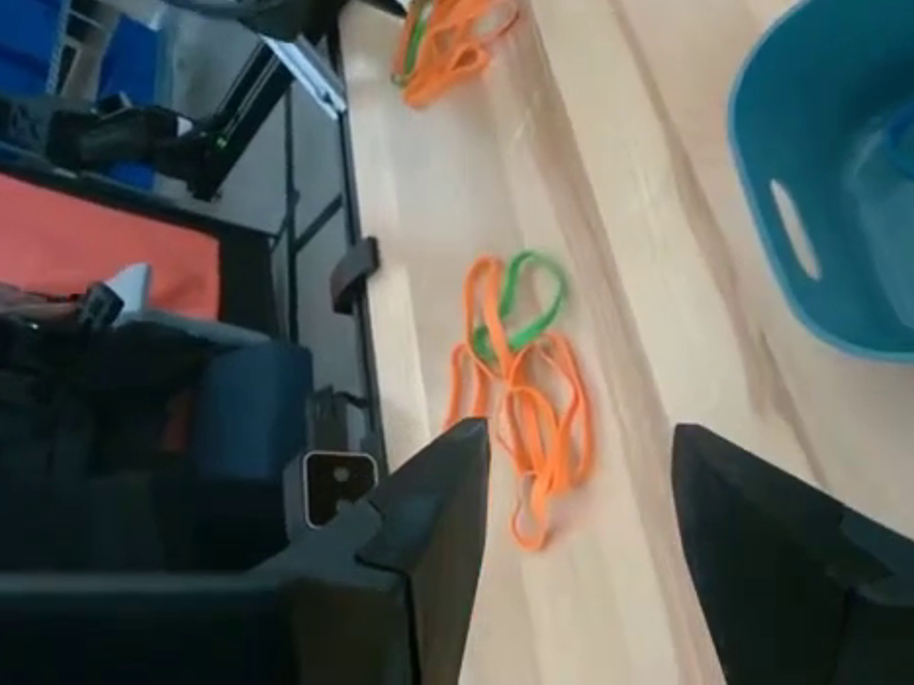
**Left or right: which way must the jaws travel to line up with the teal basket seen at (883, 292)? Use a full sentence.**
To grasp the teal basket seen at (883, 292), the jaws have to slide right.

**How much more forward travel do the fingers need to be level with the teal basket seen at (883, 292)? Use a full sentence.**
In the pointing direction, the distance still to close between the jaws and the teal basket seen at (883, 292) is 9.0 centimeters.

